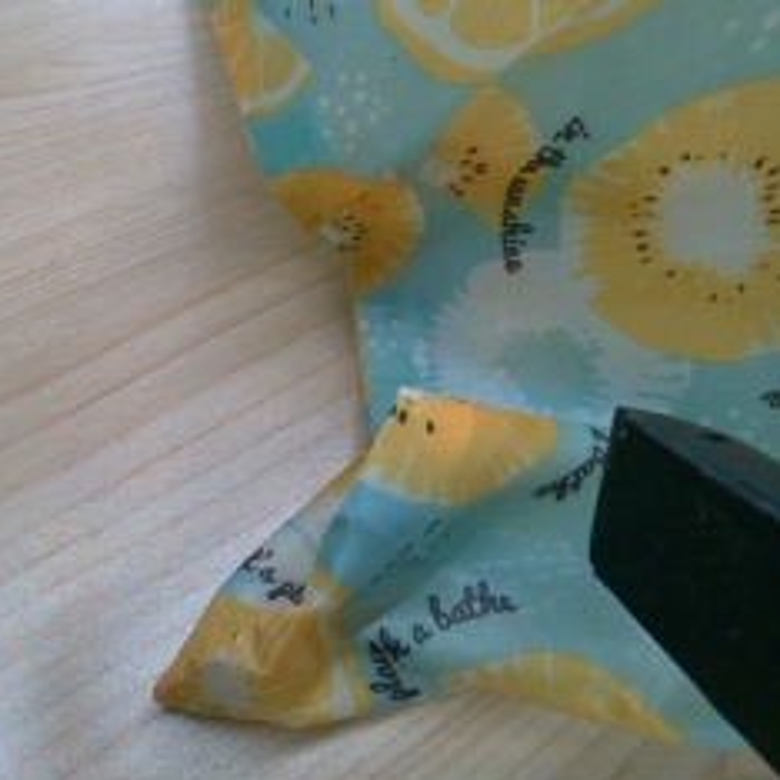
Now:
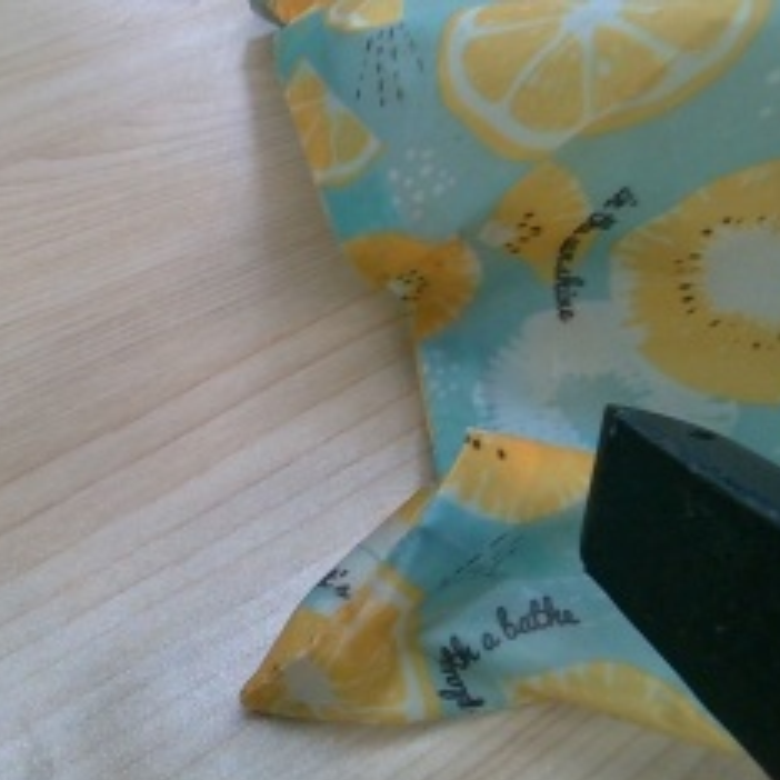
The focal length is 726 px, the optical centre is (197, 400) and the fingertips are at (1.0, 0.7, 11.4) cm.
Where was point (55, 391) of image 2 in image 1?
out of view
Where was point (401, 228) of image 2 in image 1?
[333, 163]
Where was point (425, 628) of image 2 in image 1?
[352, 625]
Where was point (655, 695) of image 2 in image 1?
[597, 685]
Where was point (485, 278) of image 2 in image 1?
[427, 224]
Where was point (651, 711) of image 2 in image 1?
[593, 703]
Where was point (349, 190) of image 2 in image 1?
[276, 121]
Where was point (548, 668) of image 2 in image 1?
[483, 660]
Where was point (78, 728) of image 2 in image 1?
out of view
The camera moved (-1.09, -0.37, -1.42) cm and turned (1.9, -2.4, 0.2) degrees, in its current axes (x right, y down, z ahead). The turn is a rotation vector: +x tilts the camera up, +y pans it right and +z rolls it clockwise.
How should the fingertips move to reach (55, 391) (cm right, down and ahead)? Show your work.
Same point in image 1: out of view, so can't triangulate
Depth ≈ 18.5 cm
Right of the camera = (x − centre x) × depth / focal length = (55 − 197) × 18.5 / 726 = -3.6 cm
Down from the camera = (y − centre y) × depth / focal length = (391 − 400) × 18.5 / 726 = -0.2 cm
Offset = (right, down, depth) − fingertips = (-3.6, -0.2, 18.5) − (1.0, 0.7, 11.4) = (-4.6, -0.9, 7.1) cm
Would the fingertips close on that exact spot? no
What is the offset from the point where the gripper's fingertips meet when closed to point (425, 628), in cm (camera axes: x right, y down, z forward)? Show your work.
Same point in image 1: (352, 625)
Lens distortion: small
Corrected for the turn = (352, 625) rotated by (-1.9, 2.4, -0.2) degrees = (387, 653)
Disparity in x = 387 − 425 = -38 px
Pixels from centre = 387 − 197 = 190 px
Depth = (focal length × move right − pixels from centre × move ahead) / disparity = (726 × (-1.09) − 190 × (-1.42)) / (-38) = (-791.34 − (-269.8)) / (-38) = -521.54 / (-38) = 13.7 cm
Right of the camera = (x − centre x) × depth / focal length = (425 − 197) × 13.7 / 726 = 4.3 cm
Down from the camera = (y − centre y) × depth / focal length = (628 − 400) × 13.7 / 726 = 4.3 cm
Offset = (right, down, depth) − fingertips = (4.3, 4.3, 13.7) − (1.0, 0.7, 11.4) = (3.3, 3.6, 2.3) cm
Would the fingertips close on that exact spot? no
